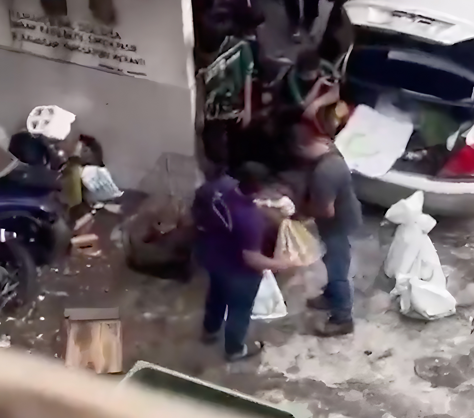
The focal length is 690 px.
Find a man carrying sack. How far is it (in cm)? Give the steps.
Position in the image: (329, 217)
Opposite edges: (310, 123), (344, 333)
Span in pixels = sqrt((344 - 310)**2 + (333 - 123)**2) = 213 px
True span ~ 153.3 cm
Distance from the camera = focal length * true span / span in pixels = 690 * 153.3 / 213 = 496.6 cm
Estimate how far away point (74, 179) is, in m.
5.503
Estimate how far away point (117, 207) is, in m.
5.423
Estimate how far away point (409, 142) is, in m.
4.848
